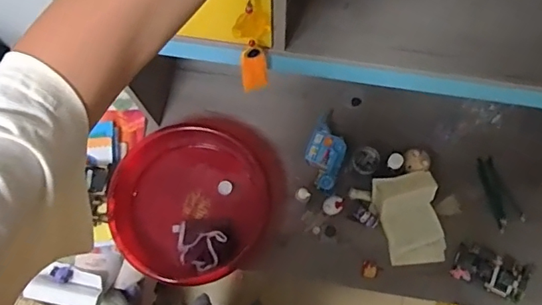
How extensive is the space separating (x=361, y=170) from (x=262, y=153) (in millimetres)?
231

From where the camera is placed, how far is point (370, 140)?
4.103ft

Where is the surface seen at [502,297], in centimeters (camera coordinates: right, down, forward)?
(52.8, 33.1, 111.4)

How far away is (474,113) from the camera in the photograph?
1.126m

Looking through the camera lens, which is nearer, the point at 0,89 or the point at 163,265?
the point at 0,89

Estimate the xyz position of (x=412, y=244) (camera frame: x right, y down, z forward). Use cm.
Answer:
(32.1, 20.9, 110.6)

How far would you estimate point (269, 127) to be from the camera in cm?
120.0

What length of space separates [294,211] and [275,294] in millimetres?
619

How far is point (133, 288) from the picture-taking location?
52.33 inches

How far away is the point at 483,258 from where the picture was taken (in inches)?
43.66

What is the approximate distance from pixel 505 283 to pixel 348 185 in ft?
1.369

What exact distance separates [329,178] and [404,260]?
0.255 metres

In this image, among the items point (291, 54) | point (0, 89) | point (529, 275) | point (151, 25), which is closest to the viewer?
point (0, 89)

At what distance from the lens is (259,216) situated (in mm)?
1138

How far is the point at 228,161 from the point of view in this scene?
1150mm

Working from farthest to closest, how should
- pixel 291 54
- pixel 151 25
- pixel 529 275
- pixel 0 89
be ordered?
pixel 529 275 > pixel 291 54 > pixel 151 25 > pixel 0 89

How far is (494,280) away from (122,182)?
2.895 ft

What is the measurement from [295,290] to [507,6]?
118.3 cm

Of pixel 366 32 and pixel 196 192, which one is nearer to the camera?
pixel 366 32

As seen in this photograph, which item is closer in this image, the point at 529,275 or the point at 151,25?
the point at 151,25

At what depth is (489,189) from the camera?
1151mm

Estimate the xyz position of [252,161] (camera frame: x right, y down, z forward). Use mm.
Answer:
(-43, 21, 1147)

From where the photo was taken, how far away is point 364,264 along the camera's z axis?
1.119 metres
